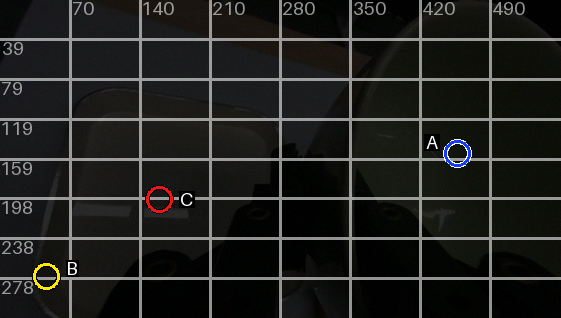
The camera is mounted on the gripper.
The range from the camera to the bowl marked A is sixteen centimetres.
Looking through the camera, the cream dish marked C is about nineteen centimetres away.
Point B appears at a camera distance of fourteen centimetres.
